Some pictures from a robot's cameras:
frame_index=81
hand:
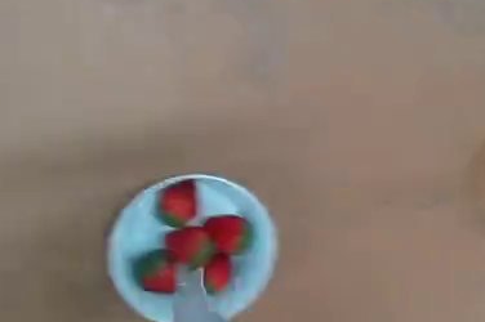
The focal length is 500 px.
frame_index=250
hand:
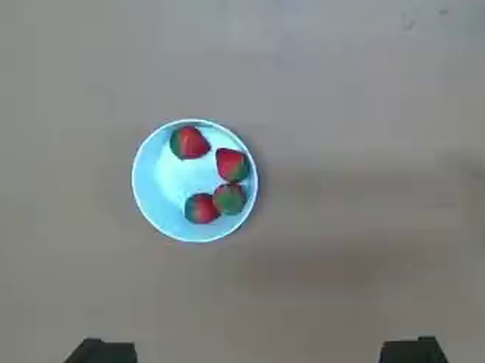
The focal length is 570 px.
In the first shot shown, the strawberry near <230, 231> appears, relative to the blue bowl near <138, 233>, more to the right.
